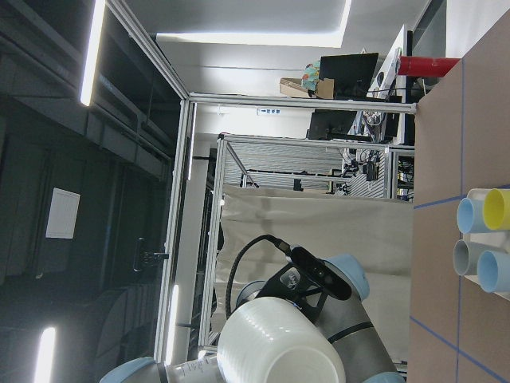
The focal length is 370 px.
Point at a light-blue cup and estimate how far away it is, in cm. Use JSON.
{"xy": [492, 262], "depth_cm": 67.4}
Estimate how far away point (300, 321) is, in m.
0.296
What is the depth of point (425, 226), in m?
1.237
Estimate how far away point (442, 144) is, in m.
1.148
